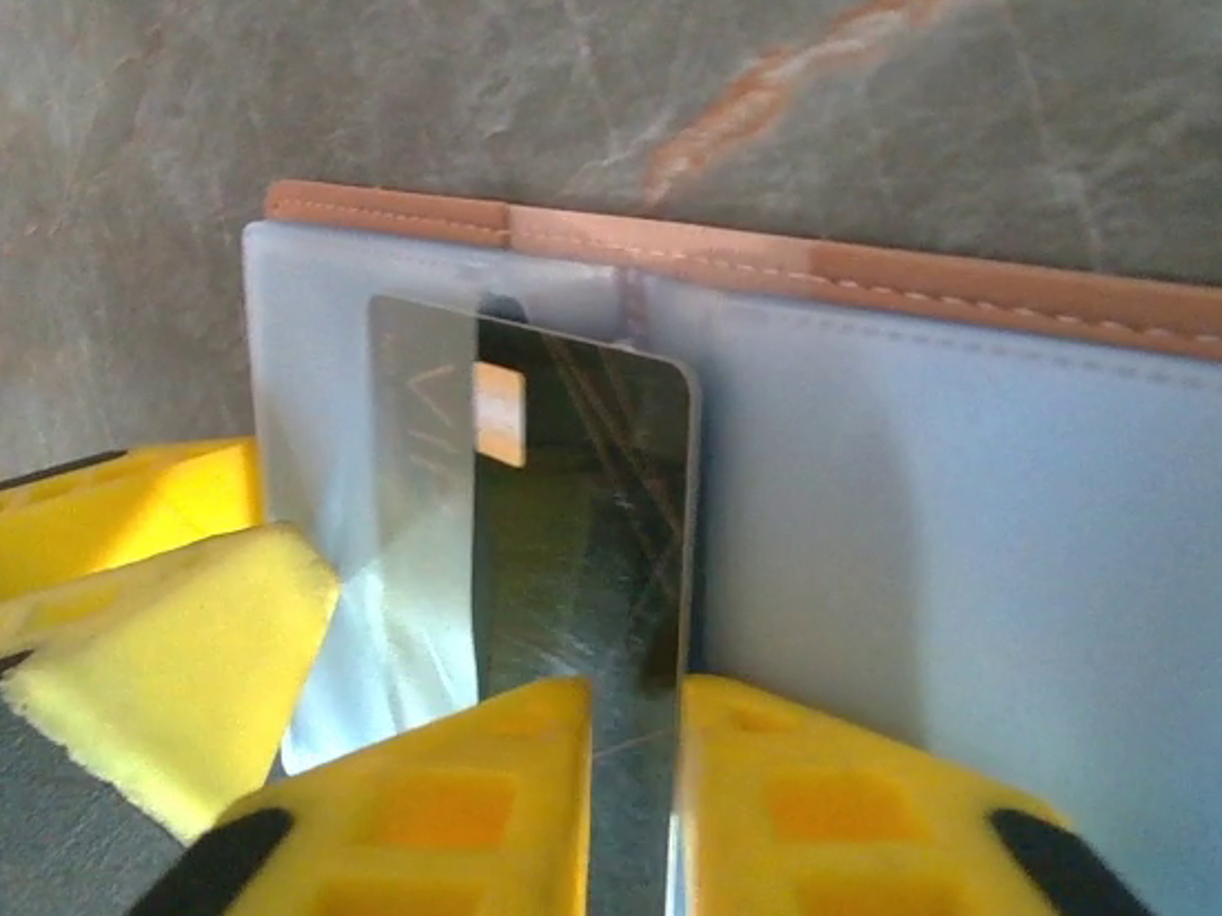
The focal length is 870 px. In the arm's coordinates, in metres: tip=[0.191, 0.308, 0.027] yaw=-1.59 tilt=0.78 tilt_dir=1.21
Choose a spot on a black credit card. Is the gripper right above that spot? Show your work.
Black credit card: pixel (584, 511)
Going straight down, the gripper lands at: (641, 717)
Error right in the image ~ -0.007 m
Error up in the image ~ 0.022 m
Image right, in the arm's axes = (cos(yaw), sin(yaw)) = (cos(-1.59), sin(-1.59)) = (-0.019, -1.000)
Image up, in the arm's axes = (-sin(yaw), cos(yaw)) = (1.000, -0.019)
Move = error right * image right + error up * image up = -0.007 * (-0.019, -1.000) + 0.022 * (1.000, -0.019) = (0.022, 0.007) m
New position = tip + move = (0.191, 0.308) + (0.022, 0.007) = (0.213, 0.315) m
Distance to move = sqrt(0.022**2 + 0.007**2) = 0.023 m
Lined up (within 0.02 m)? 0.023 >= 0.02, so no
